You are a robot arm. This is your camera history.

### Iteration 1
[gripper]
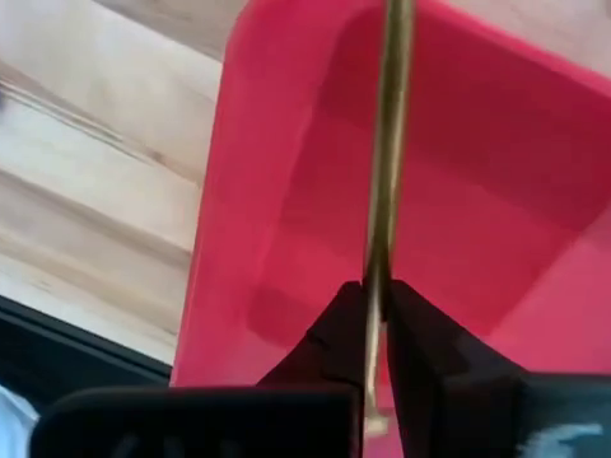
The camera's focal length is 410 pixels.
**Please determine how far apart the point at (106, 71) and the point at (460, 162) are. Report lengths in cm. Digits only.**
12.9


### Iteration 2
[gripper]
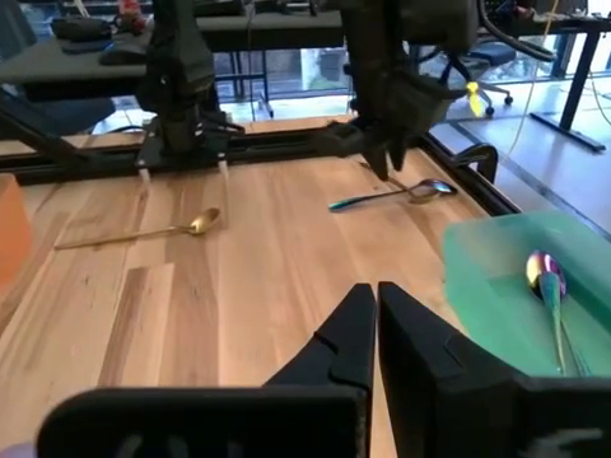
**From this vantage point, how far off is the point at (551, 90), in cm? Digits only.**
362.7

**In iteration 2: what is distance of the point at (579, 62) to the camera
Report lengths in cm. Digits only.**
271.9

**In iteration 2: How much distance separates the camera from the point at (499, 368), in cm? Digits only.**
6.1

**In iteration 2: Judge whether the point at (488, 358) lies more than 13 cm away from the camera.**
no

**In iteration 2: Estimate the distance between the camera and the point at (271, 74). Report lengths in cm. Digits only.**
354.4

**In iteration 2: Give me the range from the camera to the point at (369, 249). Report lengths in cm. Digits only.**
43.8

